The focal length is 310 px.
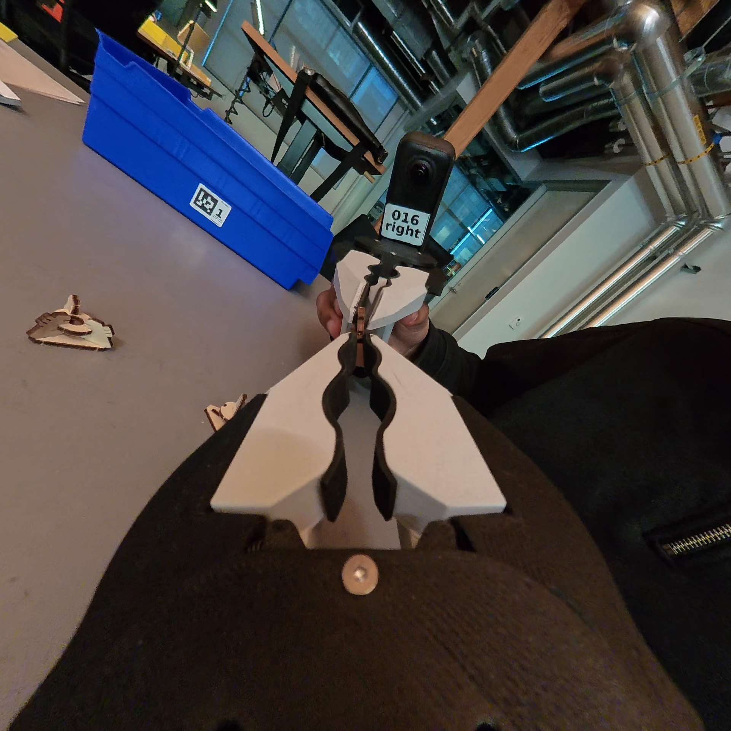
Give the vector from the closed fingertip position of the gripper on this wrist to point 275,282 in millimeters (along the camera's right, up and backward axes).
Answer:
(-126, 102, -277)

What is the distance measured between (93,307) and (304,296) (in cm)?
29.8

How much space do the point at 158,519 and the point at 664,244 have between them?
3.611 m

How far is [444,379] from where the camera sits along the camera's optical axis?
397 mm

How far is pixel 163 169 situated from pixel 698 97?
9.808ft

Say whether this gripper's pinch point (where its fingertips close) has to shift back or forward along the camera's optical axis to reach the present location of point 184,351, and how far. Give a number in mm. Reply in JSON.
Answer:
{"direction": "forward", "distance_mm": 61}

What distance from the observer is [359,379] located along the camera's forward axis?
38.3 cm

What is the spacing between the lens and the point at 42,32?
4.718 ft

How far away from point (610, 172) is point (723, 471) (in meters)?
3.659

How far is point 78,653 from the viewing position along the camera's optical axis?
0.147 ft

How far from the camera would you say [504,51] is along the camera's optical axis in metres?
3.071

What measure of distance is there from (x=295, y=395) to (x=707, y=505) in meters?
0.284

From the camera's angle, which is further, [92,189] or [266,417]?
[92,189]

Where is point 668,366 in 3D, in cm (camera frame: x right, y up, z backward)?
(27.3, -0.1, -27.6)

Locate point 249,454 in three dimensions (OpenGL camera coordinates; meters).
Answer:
(-0.028, -0.022, -0.075)

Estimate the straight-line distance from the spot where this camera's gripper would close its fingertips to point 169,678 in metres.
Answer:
0.128

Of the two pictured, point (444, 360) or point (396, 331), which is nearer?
point (396, 331)

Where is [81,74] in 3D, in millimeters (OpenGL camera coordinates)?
(-1531, 1570, -1652)

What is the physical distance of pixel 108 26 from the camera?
1573 millimetres

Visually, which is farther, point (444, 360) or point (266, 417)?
point (444, 360)

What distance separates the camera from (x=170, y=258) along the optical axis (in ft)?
0.944

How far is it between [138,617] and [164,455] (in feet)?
0.404

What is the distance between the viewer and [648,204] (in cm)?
260.9

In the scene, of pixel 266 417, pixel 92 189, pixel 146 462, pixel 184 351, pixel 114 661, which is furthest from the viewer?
pixel 92 189

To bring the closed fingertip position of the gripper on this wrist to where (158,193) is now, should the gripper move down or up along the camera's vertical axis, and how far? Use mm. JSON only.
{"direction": "up", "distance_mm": 190}

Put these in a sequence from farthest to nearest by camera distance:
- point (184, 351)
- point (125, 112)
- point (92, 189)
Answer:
1. point (125, 112)
2. point (92, 189)
3. point (184, 351)

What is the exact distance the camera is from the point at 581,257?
2.801m
